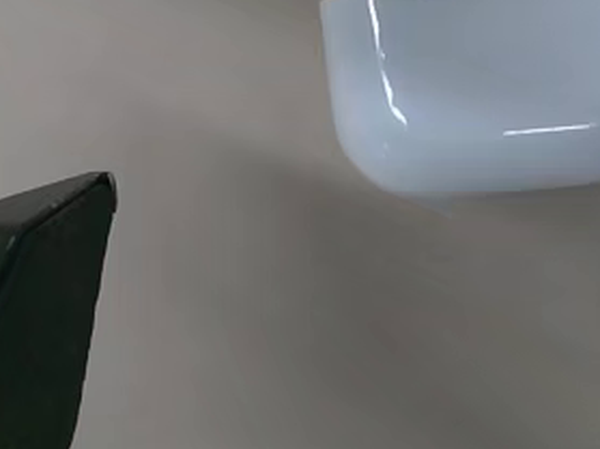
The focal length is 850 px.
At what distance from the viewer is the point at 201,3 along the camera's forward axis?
0.124m

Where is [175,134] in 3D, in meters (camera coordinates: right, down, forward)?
(-0.018, -0.013, 0.125)

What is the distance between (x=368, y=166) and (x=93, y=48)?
47 millimetres

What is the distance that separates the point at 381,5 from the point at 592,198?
39 mm

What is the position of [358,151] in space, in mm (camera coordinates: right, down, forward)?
(7, -10, 109)

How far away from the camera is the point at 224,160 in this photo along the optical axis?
4.86 inches

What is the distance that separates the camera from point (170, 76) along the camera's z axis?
12.5 centimetres

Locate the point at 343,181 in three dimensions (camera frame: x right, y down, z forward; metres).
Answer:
(0.006, -0.006, 0.120)

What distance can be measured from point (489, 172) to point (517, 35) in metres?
0.017

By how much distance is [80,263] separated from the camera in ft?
0.298

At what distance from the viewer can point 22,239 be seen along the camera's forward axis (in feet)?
0.248

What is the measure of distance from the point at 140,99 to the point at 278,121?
0.83 inches

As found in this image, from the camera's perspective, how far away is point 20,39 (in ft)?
0.421

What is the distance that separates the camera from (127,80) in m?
0.126

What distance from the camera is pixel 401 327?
11.6 cm

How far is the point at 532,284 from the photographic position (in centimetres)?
11.4
